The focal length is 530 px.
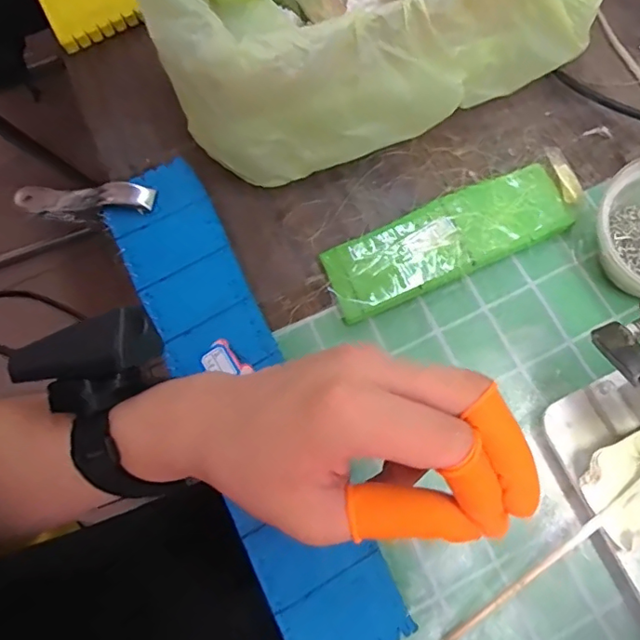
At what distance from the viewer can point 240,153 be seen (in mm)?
375

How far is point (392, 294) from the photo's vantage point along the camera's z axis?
36.5 centimetres

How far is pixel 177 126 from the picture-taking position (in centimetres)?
43.3

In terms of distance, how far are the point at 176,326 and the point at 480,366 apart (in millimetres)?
204

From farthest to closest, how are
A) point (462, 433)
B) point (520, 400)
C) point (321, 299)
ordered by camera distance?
1. point (321, 299)
2. point (520, 400)
3. point (462, 433)

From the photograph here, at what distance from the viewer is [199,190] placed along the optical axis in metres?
0.388

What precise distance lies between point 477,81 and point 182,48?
202 mm

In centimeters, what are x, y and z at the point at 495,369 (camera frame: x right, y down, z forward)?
(11.8, 3.3, 34.9)

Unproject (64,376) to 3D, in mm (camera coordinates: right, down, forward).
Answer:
(-124, 27, 281)

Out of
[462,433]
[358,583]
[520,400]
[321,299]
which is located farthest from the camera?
[321,299]

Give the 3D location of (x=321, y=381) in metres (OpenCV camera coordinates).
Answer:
(0.001, 0.023, 0.208)

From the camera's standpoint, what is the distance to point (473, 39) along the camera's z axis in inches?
13.93

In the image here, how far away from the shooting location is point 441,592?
317 mm

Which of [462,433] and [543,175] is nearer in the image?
[462,433]

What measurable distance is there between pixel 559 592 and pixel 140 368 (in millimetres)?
267

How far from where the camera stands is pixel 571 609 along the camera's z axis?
0.305 m

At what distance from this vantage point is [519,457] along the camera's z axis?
0.686 feet

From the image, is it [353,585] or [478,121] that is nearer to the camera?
[353,585]

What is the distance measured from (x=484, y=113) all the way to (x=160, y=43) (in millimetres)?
242

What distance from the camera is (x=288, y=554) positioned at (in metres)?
0.315

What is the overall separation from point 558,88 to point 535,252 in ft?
0.483

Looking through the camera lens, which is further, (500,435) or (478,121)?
(478,121)

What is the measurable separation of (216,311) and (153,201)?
0.327 feet
